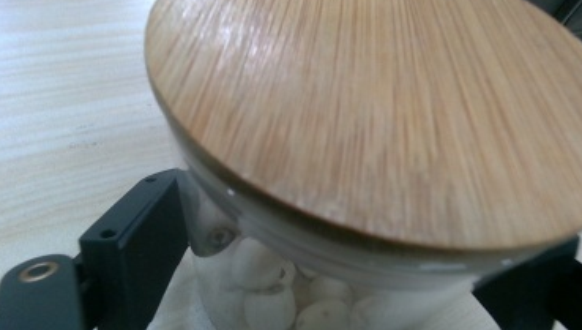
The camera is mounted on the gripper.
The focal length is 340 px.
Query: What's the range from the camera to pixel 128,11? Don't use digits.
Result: Two hundred four millimetres
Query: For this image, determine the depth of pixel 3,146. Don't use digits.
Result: One hundred thirty millimetres
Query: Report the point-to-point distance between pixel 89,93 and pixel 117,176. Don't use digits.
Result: Fifty-two millimetres
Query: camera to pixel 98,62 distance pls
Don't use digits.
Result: One hundred seventy millimetres
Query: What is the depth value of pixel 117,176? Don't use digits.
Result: One hundred thirty millimetres
